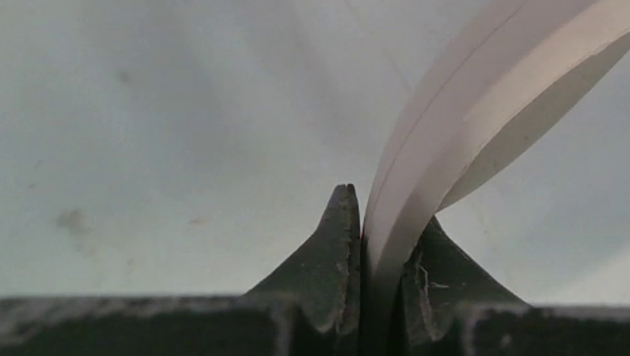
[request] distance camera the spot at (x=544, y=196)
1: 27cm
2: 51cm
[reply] 1
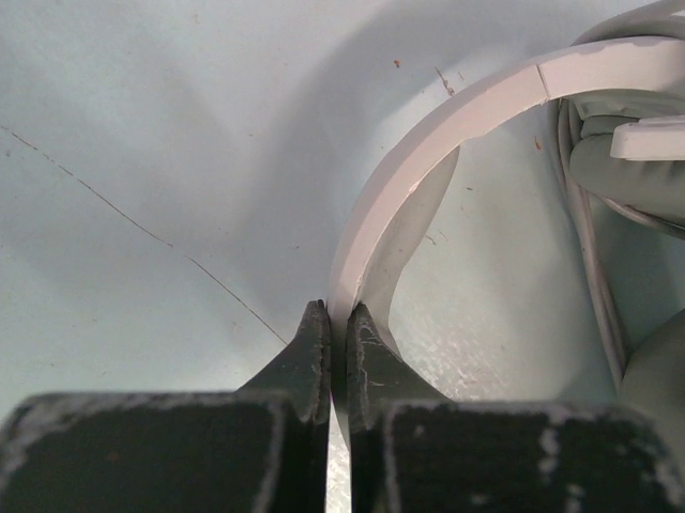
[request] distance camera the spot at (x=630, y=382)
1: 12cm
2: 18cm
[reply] 2
